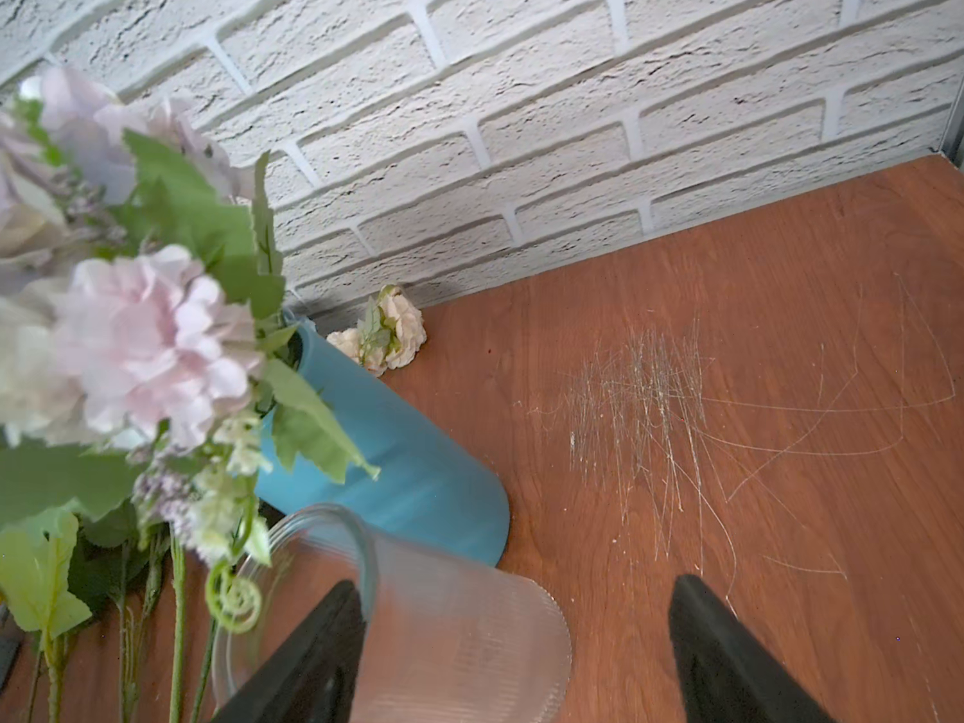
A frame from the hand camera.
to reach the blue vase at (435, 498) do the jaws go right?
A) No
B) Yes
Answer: A) No
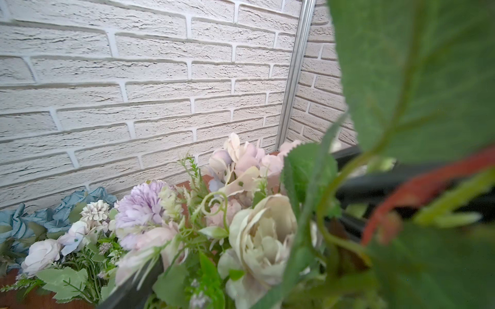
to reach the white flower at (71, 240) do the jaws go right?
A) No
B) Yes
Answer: A) No
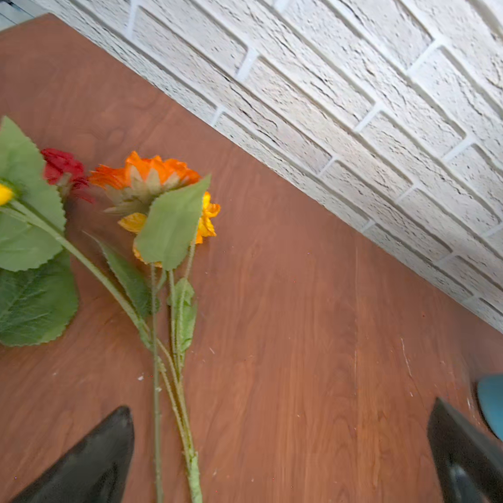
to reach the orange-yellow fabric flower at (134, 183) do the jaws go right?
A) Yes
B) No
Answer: B) No
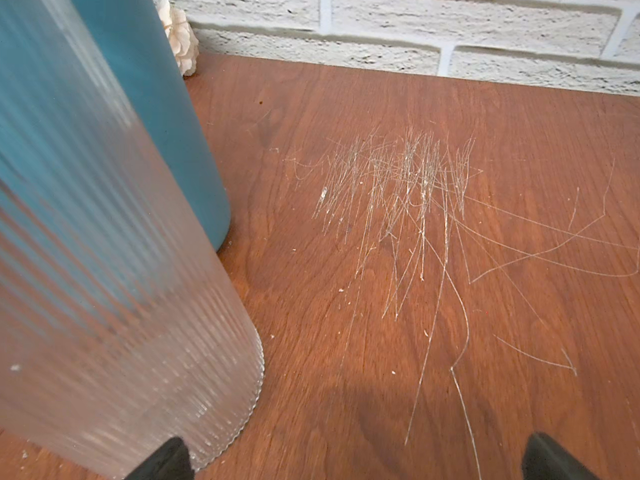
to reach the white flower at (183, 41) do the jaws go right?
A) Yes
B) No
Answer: B) No
